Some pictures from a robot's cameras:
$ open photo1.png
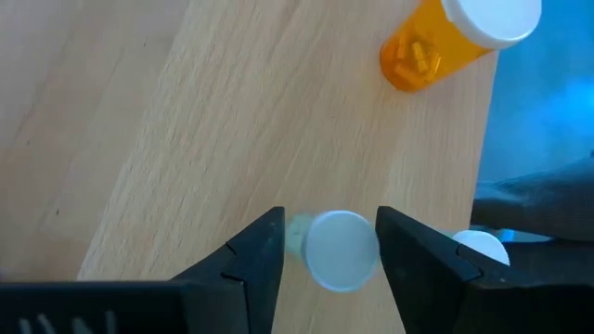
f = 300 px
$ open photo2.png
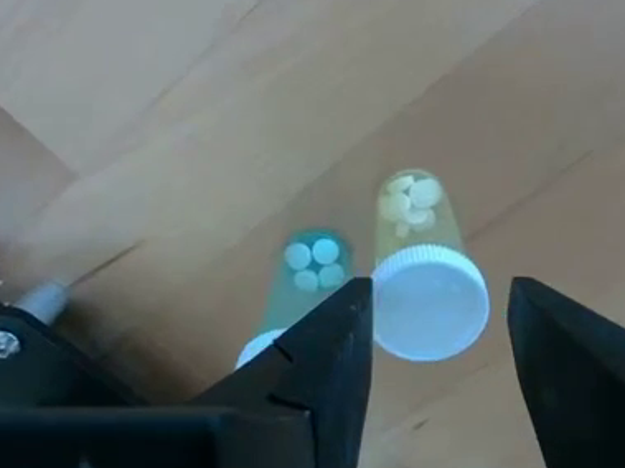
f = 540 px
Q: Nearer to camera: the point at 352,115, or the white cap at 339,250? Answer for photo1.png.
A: white cap at 339,250
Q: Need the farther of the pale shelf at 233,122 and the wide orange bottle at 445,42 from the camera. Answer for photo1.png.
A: pale shelf
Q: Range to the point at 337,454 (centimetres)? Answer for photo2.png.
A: 7.8
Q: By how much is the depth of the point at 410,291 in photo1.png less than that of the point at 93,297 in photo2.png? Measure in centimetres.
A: 12.4
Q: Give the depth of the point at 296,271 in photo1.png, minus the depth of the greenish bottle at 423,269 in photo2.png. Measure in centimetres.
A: 5.6
